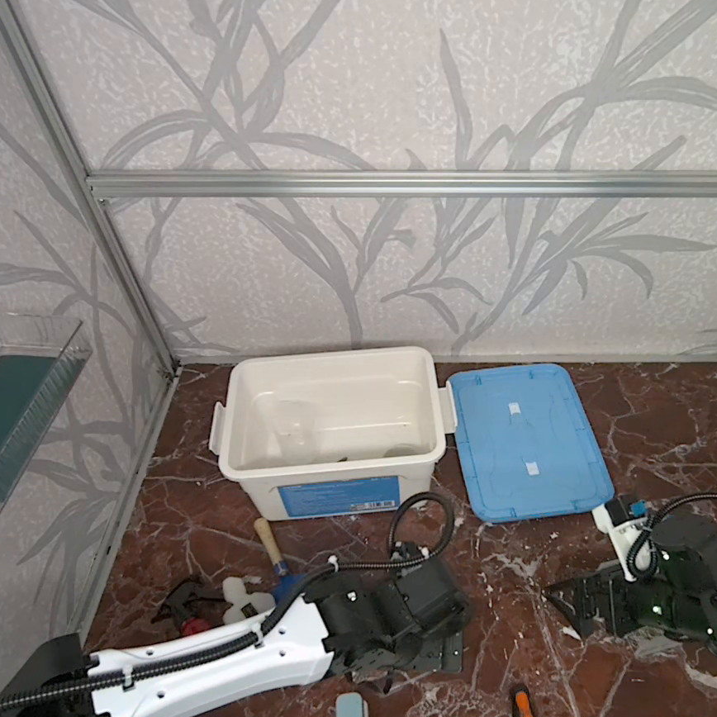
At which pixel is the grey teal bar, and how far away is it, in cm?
(353, 711), 76.1 cm
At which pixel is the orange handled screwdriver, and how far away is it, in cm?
(524, 706), 79.3 cm
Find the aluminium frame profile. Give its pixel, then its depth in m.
(108, 184), 0.957 m
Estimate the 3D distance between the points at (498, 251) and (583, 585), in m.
0.648
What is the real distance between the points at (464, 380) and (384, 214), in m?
0.350
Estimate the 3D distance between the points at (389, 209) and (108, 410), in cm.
60.7
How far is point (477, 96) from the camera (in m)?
0.888
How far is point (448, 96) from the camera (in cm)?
88.8
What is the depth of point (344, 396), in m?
1.056
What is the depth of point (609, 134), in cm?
93.5
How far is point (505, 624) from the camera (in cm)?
89.5
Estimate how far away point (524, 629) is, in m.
0.893
